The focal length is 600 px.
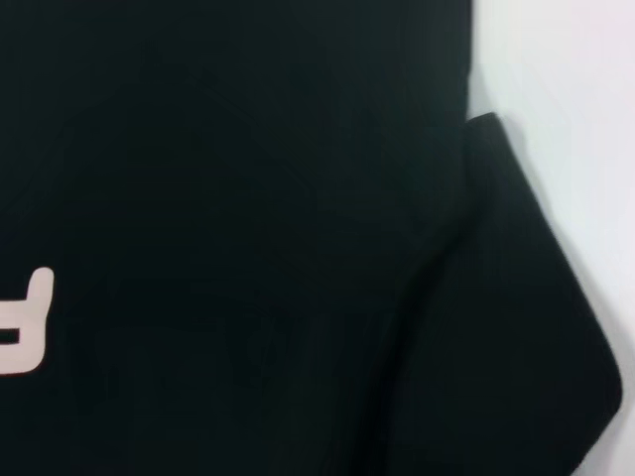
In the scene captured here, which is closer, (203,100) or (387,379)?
(387,379)

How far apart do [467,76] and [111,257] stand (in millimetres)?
177

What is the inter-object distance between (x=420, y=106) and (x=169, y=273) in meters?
0.132

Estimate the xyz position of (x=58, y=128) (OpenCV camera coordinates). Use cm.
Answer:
(-13.6, -5.7, 31.0)

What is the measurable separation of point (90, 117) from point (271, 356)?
0.527ft

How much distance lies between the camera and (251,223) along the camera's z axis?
265 mm

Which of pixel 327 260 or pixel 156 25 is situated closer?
pixel 327 260

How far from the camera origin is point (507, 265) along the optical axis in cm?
23.1

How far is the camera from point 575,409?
0.207 metres

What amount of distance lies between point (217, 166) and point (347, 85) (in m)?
0.071

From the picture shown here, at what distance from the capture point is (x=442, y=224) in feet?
0.797

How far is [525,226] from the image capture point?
233 mm

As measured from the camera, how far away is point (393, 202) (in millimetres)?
253

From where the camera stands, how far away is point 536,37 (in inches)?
10.18

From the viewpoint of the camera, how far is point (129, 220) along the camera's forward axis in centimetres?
27.9

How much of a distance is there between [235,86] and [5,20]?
16.2 cm

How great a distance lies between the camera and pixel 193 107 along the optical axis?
29.7 centimetres

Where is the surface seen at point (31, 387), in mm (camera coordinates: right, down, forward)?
(-122, 62, 254)

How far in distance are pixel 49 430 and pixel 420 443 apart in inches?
5.86

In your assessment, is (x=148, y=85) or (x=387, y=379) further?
(x=148, y=85)

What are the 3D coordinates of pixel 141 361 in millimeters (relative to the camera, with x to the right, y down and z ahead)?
(-76, 51, 252)
